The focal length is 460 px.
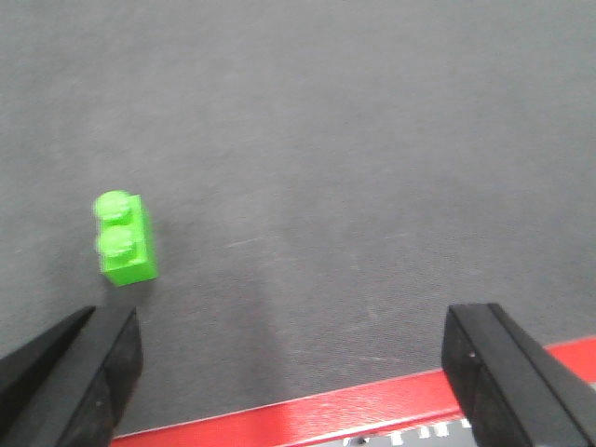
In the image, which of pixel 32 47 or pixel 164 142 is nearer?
pixel 164 142

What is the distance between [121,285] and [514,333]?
0.344m

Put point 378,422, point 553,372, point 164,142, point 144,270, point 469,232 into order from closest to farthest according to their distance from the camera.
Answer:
point 553,372
point 378,422
point 144,270
point 469,232
point 164,142

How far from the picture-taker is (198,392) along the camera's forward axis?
0.344m

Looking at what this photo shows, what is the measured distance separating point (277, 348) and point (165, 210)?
16.1 cm

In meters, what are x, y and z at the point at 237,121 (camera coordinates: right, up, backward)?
(-0.052, 0.084, -0.476)

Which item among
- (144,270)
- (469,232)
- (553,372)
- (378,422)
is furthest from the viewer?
(469,232)

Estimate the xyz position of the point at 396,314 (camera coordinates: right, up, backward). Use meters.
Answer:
(0.089, -0.091, -0.376)

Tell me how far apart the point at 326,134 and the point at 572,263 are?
249 mm

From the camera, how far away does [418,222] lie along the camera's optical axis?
0.419 metres

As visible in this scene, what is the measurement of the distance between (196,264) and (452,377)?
1.009 feet

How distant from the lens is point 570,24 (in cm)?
56.0

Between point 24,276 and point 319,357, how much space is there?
255 mm

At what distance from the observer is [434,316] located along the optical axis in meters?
0.376

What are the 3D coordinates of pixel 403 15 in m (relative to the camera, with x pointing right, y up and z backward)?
(0.141, 0.228, -0.562)

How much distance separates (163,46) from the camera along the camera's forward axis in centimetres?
52.7

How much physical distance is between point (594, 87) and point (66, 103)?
1.866ft

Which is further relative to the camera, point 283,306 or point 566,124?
point 566,124

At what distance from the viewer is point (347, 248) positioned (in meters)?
0.406

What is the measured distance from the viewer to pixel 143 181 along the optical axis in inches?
17.20

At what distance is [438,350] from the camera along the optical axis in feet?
1.189

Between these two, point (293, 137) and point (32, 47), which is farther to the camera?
point (32, 47)

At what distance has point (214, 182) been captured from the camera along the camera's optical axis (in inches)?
17.23
